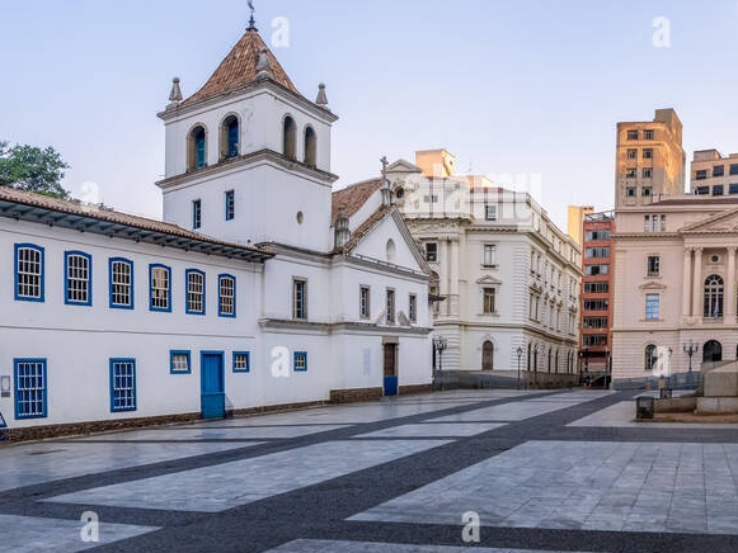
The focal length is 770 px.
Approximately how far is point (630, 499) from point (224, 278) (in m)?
23.9

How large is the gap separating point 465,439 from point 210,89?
81.3 feet

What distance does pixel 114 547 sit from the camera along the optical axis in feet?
30.8

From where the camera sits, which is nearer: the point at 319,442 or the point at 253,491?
the point at 253,491

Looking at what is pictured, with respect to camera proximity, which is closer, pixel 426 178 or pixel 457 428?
pixel 457 428

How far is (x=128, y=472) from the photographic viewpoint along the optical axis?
1608 cm

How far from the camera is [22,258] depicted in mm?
24945

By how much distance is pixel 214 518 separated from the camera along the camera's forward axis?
1089cm

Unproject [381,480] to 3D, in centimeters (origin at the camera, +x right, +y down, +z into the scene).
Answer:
(28, 354, 1364)

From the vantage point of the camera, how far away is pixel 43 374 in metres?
25.3

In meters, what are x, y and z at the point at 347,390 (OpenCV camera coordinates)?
(-0.91, 5.68, 39.40)

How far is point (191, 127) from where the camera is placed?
38.4 meters

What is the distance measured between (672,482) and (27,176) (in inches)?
1732

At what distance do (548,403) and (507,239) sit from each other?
33159 millimetres

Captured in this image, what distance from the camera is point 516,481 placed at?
1300cm

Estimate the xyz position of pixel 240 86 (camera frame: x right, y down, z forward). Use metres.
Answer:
(-5.61, -8.59, 35.74)

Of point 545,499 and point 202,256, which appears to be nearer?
point 545,499

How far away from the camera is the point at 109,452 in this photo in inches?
799

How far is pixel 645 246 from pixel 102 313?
189 ft

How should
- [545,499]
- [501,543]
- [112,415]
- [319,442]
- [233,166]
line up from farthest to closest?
[233,166] → [112,415] → [319,442] → [545,499] → [501,543]

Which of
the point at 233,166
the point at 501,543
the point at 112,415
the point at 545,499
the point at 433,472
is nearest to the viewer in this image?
the point at 501,543

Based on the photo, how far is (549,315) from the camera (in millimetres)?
77367

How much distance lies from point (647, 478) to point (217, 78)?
3143 cm
